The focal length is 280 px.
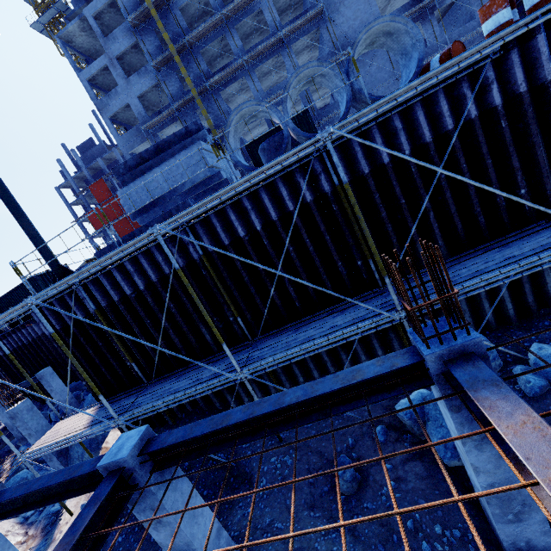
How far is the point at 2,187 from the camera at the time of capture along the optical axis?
8.69 metres

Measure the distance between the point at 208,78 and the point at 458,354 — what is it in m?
33.2

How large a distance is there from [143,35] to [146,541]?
37.7 meters

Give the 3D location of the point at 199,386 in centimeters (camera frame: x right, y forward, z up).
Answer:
(-195, 705, -285)

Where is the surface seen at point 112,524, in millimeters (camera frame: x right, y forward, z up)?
(-2193, 3703, -3350)

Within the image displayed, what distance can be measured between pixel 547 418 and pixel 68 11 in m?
59.8

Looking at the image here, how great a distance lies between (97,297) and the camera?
8.52m

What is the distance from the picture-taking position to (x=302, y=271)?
757cm

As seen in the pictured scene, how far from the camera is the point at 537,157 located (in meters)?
6.22

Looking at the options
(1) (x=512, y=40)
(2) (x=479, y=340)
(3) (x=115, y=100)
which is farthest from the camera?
(3) (x=115, y=100)

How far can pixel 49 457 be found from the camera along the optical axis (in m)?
11.7

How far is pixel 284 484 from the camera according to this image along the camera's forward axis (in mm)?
2771

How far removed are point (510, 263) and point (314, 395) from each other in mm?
5103

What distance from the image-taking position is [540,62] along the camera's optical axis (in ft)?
18.9

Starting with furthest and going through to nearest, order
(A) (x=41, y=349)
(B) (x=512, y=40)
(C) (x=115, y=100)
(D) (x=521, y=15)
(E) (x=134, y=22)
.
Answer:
(C) (x=115, y=100)
(E) (x=134, y=22)
(A) (x=41, y=349)
(D) (x=521, y=15)
(B) (x=512, y=40)

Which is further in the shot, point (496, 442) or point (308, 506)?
point (308, 506)

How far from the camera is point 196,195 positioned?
35.5 feet

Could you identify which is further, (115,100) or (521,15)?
(115,100)

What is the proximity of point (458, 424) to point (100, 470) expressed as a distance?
5122mm

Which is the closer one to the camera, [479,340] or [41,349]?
[479,340]

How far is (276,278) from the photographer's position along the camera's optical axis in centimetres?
763

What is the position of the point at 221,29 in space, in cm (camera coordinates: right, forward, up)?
(-513, 2628, 2345)

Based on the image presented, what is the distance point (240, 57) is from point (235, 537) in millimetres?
34055
